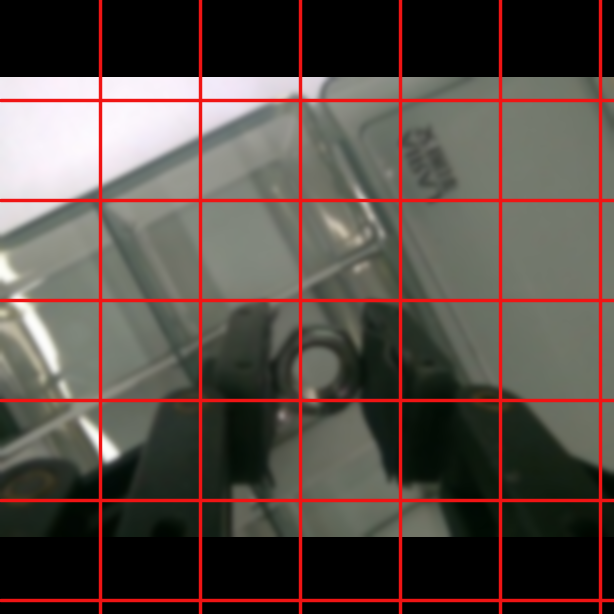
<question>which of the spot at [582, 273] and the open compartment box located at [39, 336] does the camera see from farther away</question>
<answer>The spot at [582, 273].</answer>
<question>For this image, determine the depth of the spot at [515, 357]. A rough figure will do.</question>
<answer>16 cm.</answer>
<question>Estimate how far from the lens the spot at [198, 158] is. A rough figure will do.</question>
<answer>15 cm.</answer>
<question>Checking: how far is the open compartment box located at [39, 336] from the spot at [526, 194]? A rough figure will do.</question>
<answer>18 cm.</answer>
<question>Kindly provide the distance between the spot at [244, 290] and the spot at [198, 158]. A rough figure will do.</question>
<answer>5 cm.</answer>
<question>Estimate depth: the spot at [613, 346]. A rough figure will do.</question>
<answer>17 cm.</answer>
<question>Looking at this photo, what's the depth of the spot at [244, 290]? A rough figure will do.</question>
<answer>15 cm.</answer>
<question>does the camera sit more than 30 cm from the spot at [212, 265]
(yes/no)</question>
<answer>No.</answer>
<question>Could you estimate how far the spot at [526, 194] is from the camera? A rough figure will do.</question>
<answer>16 cm.</answer>
